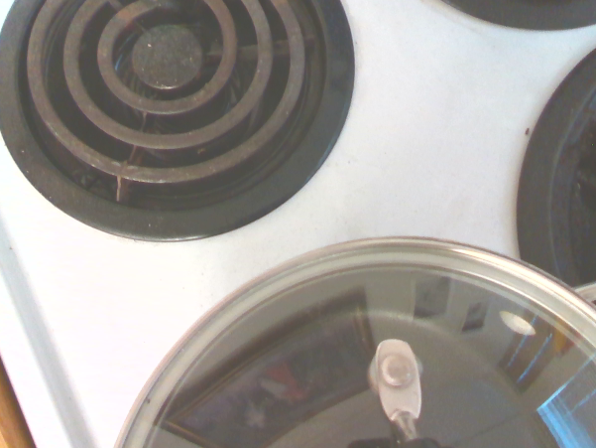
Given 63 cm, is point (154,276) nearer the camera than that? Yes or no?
Yes
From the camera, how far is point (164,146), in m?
Roughly 0.290 m
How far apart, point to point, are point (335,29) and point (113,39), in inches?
Roughly 4.4 in
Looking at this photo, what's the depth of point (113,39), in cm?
Roughly 30.4 cm
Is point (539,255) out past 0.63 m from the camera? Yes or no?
No
